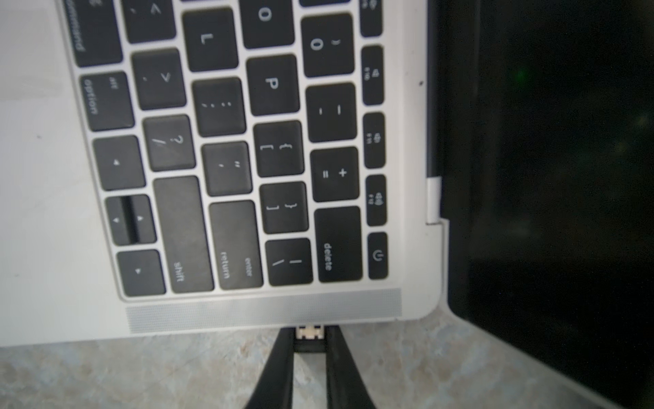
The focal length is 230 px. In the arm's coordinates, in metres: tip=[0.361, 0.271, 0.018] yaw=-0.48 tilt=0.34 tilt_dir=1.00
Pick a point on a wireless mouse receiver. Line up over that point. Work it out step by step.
Wireless mouse receiver: at (309, 346)
Spot straight below the gripper: (314, 335)
Offset right in the image ≈ -0.002 m
Offset up in the image ≈ -0.005 m
Image right, in the arm's axes = (cos(yaw), sin(yaw)) = (cos(-0.48), sin(-0.48)) = (0.887, -0.462)
Image up, in the arm's axes = (-sin(yaw), cos(yaw)) = (0.462, 0.887)
Move = offset right × image right + offset up × image up = -0.002 × (0.887, -0.462) + (-0.005) × (0.462, 0.887) = (-0.004, -0.004) m
Goal = tip + move = (0.361, 0.271) + (-0.004, -0.004) = (0.357, 0.267) m
Length of the move = √((-0.004)² + (-0.004)²) = 0.006 m
Lined up before the move (within 0.02 m)? 0.006 < 0.02, so yes
